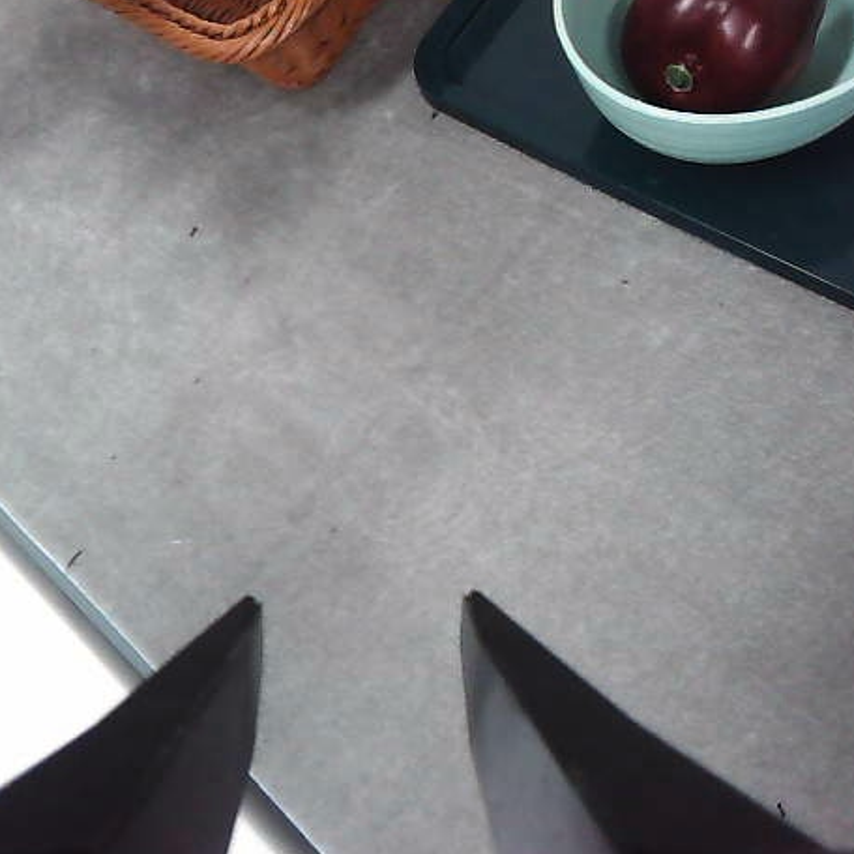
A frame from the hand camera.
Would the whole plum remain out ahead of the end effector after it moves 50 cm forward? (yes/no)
no
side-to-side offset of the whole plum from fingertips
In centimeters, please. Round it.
right by 12 cm
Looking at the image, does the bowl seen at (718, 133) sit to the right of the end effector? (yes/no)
yes
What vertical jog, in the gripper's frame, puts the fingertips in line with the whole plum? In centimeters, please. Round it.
up by 9 cm
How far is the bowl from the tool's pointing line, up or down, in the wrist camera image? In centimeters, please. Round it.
up by 6 cm
